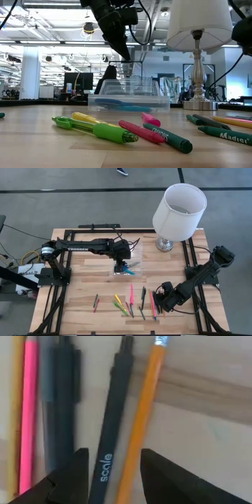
Query: Which direction along each gripper axis, and how far, to get the fingertips on the orange pencil @ [139, 423]?
Result: right by 1.5 centimeters, then up by 0.7 centimeters, then forward by 2.6 centimeters
